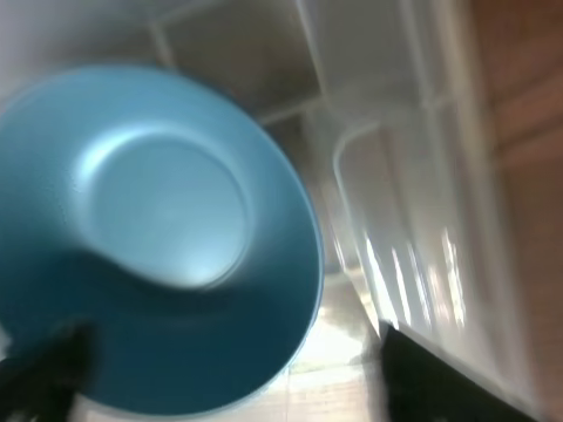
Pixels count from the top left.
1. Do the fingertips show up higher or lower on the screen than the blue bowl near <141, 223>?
lower
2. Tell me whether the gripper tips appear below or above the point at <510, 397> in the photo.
above
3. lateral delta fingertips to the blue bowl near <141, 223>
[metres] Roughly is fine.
left by 0.05 metres
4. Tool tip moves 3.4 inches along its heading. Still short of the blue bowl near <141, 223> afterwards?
yes
